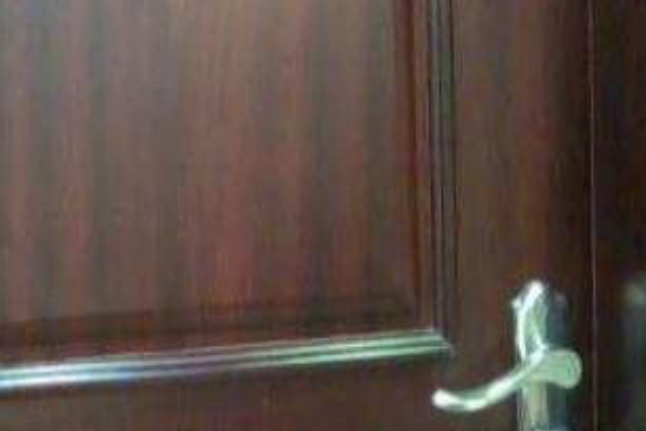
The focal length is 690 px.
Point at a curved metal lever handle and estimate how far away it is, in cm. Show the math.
Position in the image: (554, 366)
Endpoints: (434, 398), (581, 361)
Size in pixels = sqrt((581 - 434)**2 + (398 - 361)**2) = 152 px
Real size ~ 11.5 cm
Distance from the camera = focal length * real size / size in pixels = 690 * 11.5 / 152 = 52.2 cm
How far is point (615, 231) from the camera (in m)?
0.526
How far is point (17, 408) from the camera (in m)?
0.567
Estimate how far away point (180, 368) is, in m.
0.567
